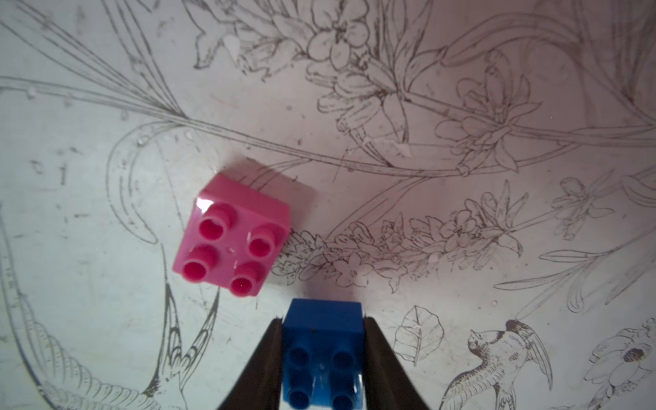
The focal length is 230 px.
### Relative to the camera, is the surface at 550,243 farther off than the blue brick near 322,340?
Yes.

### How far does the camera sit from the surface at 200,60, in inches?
3.0 inches.

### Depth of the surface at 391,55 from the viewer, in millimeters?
84 millimeters.

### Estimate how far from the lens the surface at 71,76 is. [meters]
0.073 meters.

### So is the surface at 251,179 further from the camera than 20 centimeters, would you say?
No.

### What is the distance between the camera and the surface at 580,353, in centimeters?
17.8 centimeters.

